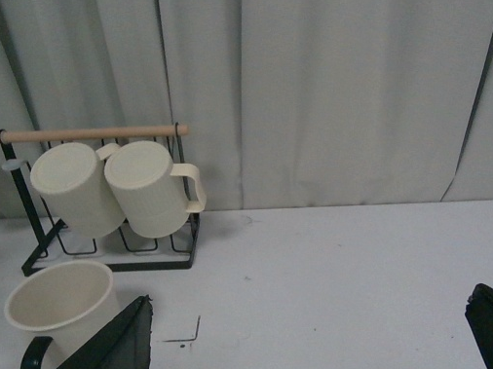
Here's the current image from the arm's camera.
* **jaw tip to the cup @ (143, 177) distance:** 355 mm
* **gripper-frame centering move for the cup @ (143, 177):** left by 139 mm, then down by 110 mm
